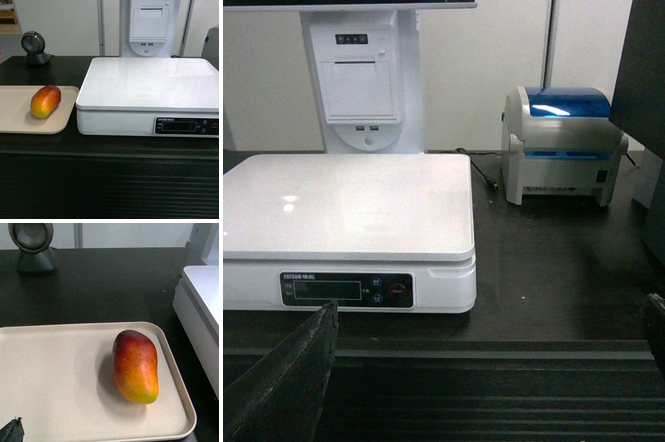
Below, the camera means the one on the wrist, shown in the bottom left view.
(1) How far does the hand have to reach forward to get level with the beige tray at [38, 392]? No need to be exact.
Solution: 0.21 m
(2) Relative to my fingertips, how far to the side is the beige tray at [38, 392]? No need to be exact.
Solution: 0.09 m to the left
